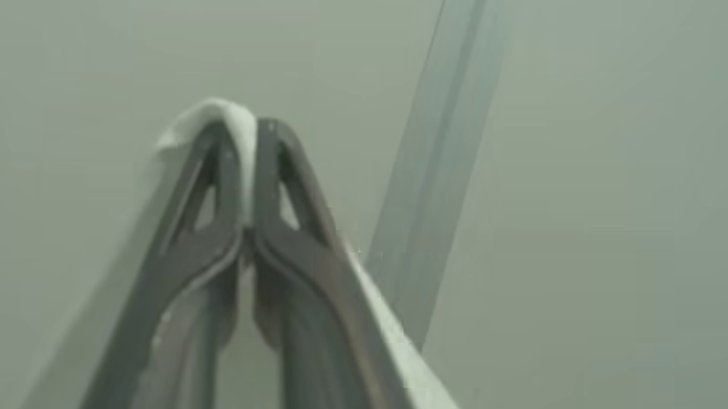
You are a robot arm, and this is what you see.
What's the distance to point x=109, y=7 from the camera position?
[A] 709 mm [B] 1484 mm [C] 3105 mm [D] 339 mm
D
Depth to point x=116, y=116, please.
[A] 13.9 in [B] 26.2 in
A
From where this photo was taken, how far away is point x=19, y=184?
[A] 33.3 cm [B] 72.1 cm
A
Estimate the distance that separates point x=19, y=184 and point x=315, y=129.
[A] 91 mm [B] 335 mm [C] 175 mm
C
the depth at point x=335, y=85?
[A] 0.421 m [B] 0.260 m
A
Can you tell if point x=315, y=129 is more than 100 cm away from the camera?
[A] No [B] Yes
A
